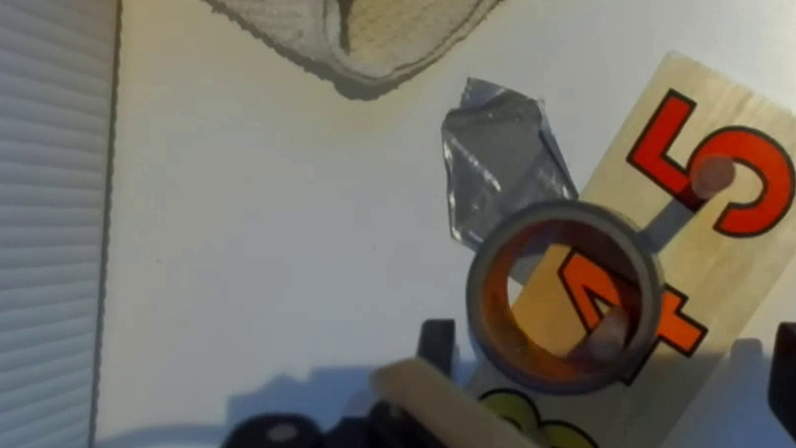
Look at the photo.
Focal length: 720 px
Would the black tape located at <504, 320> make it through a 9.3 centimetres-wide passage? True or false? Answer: True.
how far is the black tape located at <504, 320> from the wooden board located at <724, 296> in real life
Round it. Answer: 6 centimetres.
